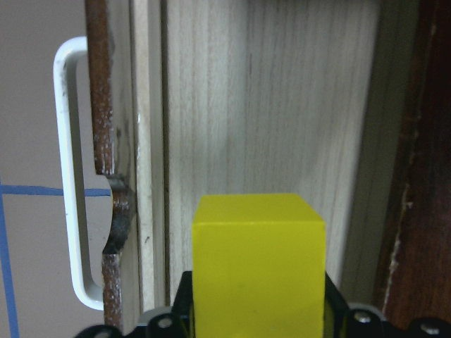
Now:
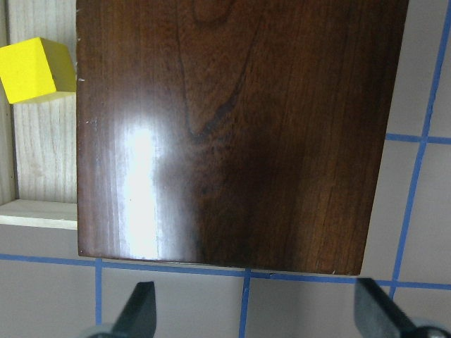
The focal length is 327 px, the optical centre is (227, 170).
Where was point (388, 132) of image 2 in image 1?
out of view
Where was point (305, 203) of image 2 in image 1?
out of view
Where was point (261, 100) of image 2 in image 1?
out of view
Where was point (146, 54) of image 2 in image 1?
out of view
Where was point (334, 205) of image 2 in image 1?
out of view
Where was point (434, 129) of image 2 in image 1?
out of view
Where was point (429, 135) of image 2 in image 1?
out of view
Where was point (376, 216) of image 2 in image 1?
out of view
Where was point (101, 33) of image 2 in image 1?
out of view
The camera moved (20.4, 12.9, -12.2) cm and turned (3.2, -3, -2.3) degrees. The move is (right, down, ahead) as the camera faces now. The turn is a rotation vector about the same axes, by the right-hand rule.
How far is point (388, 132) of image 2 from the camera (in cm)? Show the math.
In image 1: out of view, so can't triangulate
Depth by eye ≈ 48.9 cm
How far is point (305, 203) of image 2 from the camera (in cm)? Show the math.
In image 1: out of view, so can't triangulate
Depth by eye ≈ 28.6 cm
